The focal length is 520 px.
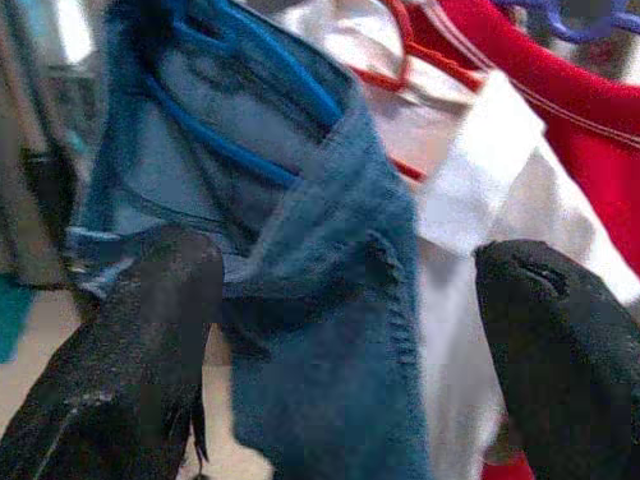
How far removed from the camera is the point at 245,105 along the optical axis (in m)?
0.25

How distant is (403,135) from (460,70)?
0.04m

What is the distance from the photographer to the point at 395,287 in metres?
0.24

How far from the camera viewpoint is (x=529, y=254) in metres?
0.09

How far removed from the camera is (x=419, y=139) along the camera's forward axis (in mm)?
285

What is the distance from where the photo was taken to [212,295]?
9.4cm

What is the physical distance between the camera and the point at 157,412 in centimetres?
7.0

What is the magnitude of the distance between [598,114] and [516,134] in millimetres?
69

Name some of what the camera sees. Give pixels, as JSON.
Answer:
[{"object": "blue plastic hanger", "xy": [230, 150]}, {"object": "blue denim garment", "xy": [290, 299]}, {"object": "red plastic hanger", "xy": [387, 22]}]

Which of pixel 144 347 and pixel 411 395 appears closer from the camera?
pixel 144 347

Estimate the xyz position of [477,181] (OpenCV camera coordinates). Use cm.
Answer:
(7.8, -2.9, 25.8)

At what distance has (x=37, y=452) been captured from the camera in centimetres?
5.6

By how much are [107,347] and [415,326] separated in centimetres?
19.7

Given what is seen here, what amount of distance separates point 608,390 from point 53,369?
0.224ft

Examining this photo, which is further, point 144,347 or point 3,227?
point 3,227

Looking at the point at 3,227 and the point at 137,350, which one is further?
the point at 3,227

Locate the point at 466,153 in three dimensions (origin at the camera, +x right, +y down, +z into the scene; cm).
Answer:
(7.3, -4.2, 25.8)

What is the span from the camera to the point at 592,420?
68mm
